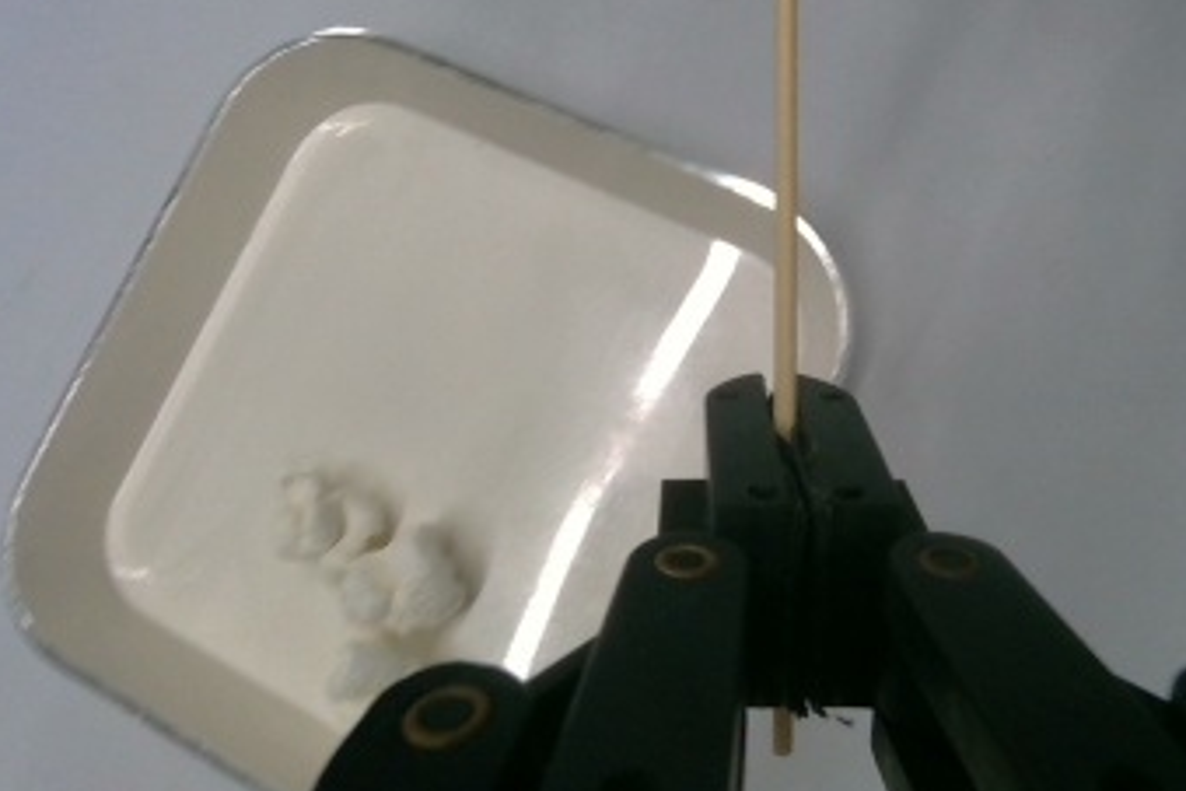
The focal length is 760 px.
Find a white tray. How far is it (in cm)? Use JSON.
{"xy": [442, 306], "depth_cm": 17.5}
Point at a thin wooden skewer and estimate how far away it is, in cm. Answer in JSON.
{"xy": [785, 407], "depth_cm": 9.8}
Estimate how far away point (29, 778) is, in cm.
17.6
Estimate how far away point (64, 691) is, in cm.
17.7
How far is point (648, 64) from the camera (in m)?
0.177
